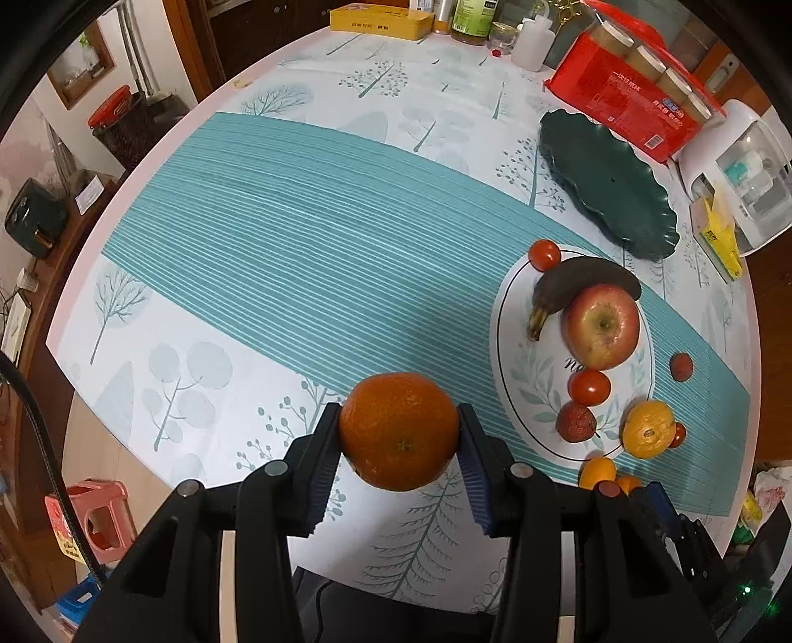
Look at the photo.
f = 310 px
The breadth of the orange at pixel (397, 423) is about 4.1 centimeters.
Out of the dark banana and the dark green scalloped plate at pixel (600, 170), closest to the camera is the dark banana.
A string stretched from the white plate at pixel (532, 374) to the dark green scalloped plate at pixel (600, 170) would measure 30.8 centimeters.
